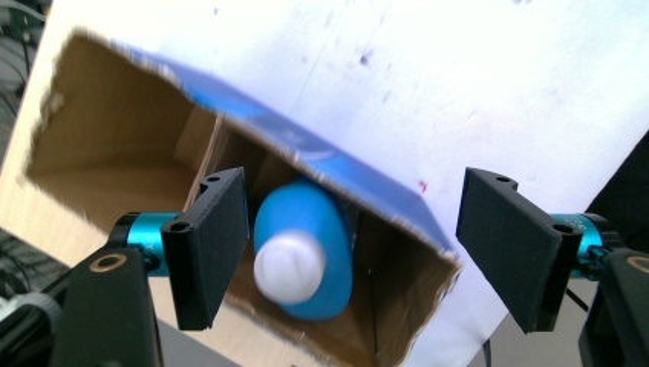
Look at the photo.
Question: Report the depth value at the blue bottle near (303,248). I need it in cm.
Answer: 15.0 cm

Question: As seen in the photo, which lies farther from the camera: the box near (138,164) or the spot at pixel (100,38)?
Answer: the box near (138,164)

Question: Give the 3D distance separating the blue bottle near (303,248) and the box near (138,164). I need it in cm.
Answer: 21.9 cm

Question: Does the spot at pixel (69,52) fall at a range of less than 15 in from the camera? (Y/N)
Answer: Y

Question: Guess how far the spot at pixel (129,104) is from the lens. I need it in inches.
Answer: 10.2 in

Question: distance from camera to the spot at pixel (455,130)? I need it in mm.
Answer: 321 mm

